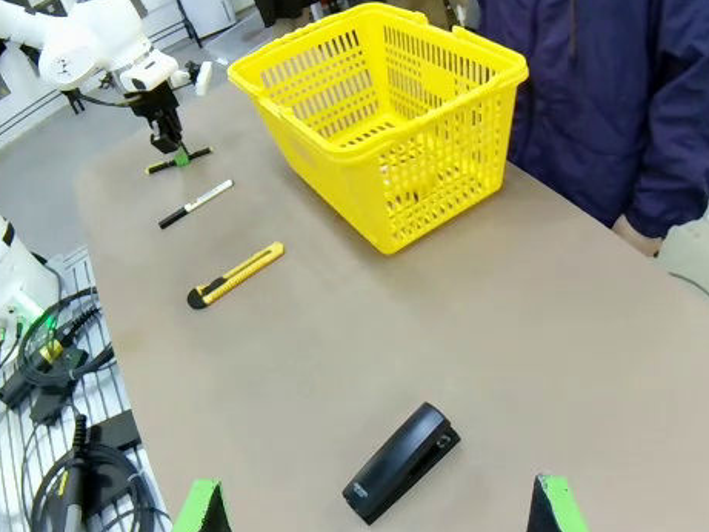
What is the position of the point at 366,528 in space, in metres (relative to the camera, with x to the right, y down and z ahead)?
(0.010, 0.235, 0.463)

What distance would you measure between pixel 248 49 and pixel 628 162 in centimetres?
318.2

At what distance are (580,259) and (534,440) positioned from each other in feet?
0.772

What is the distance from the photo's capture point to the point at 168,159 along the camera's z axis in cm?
99.9

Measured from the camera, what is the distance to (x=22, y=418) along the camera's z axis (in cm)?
84.2

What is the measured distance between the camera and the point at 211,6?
3.771 m

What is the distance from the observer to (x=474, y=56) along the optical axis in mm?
642

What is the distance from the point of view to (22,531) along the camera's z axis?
69.0 centimetres

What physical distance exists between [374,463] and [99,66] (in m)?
0.719

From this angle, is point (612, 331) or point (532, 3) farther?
point (532, 3)

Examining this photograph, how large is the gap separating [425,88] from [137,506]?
0.712 meters

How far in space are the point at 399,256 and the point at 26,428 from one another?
0.705 m

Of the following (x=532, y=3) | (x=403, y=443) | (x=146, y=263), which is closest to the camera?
(x=403, y=443)

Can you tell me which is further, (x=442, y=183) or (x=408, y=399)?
(x=442, y=183)

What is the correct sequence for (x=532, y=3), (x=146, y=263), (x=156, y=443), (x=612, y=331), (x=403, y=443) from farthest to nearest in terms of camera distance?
(x=146, y=263) > (x=532, y=3) > (x=156, y=443) > (x=612, y=331) > (x=403, y=443)

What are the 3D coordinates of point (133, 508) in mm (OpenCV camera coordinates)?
(-309, 327, 675)

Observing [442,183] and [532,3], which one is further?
[532,3]

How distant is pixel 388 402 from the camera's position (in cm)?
54.8

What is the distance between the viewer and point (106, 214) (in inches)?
36.63

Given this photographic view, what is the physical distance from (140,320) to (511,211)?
0.512 metres

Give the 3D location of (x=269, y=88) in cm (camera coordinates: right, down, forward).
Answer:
(-12.4, -26.2, 78.6)

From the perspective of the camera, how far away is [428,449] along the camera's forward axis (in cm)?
46.5

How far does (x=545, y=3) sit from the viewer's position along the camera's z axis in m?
0.691
